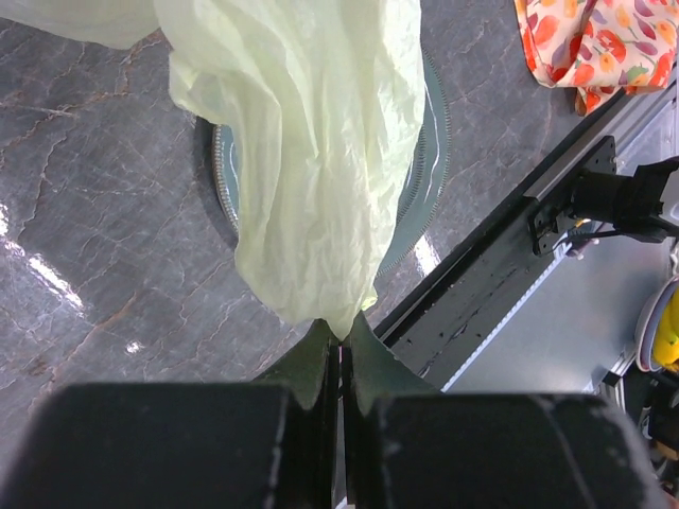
Find which of the spot at pixel (x=33, y=374) and the bag at (x=308, y=160) lies farther from the camera. -> spot at pixel (x=33, y=374)
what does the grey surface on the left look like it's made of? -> it looks like polished stone or marble, or something printed to look like it.
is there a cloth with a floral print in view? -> yes, in the top right corner
How far does the spot at pixel (x=389, y=252) sit from the bag at (x=308, y=160), in cm? Leave out the unit. -> 26.3
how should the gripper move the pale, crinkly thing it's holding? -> keep a firm pinch on it and lift slowly, since it's thin and floppy and could tear or snag.
